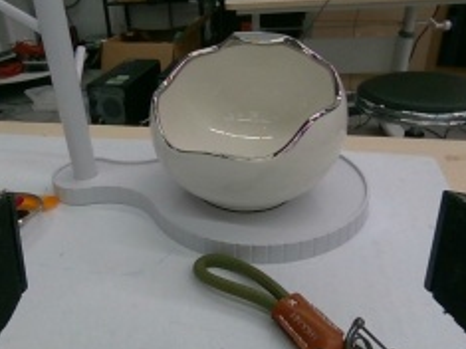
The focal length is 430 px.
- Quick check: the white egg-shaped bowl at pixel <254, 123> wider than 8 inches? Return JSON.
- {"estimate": false}
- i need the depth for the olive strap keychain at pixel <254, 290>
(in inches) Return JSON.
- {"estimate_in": 9.6}
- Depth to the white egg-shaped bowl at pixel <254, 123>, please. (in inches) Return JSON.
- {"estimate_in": 13.8}
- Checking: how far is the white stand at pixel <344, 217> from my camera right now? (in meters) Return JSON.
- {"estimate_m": 0.297}
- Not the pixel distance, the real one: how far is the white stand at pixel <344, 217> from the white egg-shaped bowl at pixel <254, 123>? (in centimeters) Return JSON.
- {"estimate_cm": 10.4}
